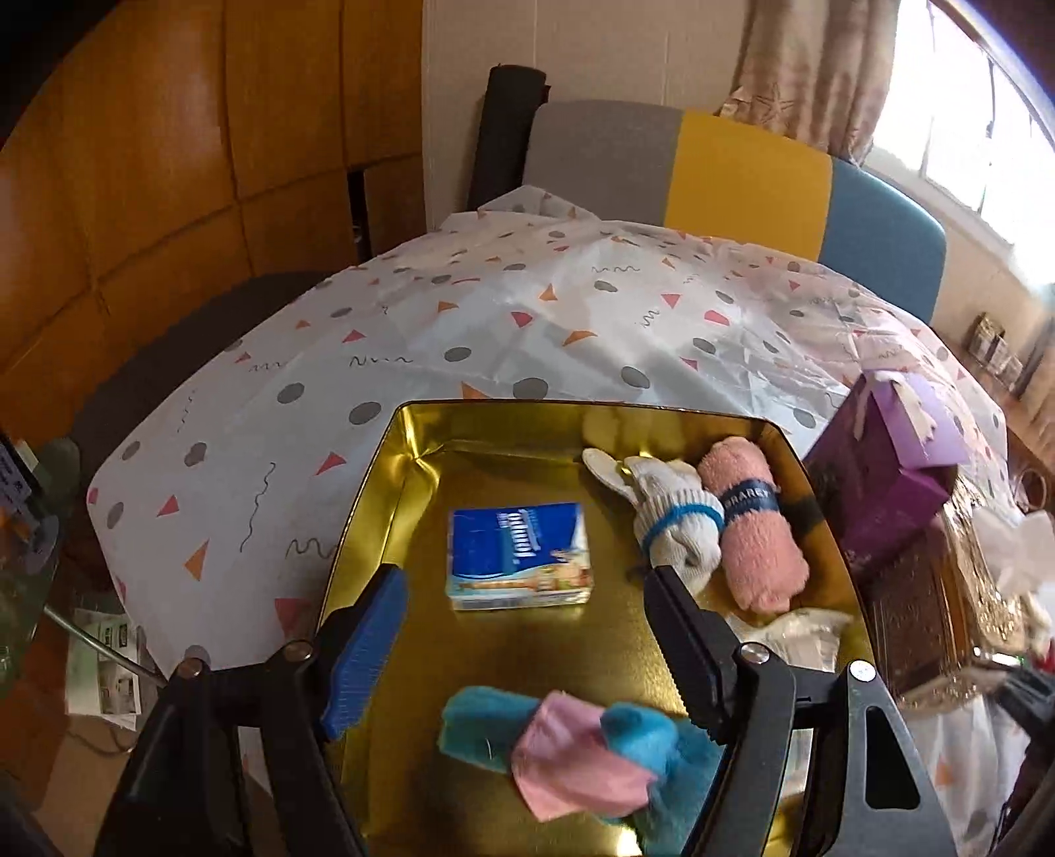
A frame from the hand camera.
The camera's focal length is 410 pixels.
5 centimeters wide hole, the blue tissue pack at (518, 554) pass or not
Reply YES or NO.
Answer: NO
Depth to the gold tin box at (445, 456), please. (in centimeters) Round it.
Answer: 30 centimeters
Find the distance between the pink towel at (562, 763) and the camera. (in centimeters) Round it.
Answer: 12 centimeters
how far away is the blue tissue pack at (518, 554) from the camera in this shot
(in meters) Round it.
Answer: 0.21 meters
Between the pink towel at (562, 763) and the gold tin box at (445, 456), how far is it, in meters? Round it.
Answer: 0.22 meters
